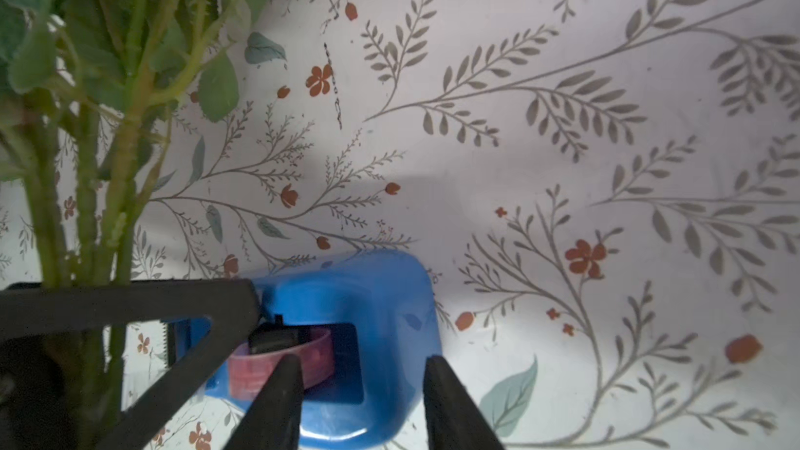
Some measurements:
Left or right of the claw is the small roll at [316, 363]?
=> left
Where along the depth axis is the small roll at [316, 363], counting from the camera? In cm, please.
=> 11.1
